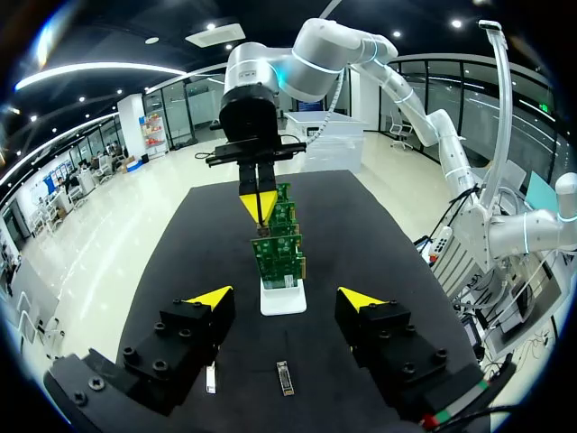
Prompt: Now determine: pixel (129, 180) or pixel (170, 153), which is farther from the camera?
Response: pixel (170, 153)

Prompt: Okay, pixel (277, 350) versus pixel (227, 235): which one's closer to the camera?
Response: pixel (277, 350)

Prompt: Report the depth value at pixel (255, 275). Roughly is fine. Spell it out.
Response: thirty-seven centimetres

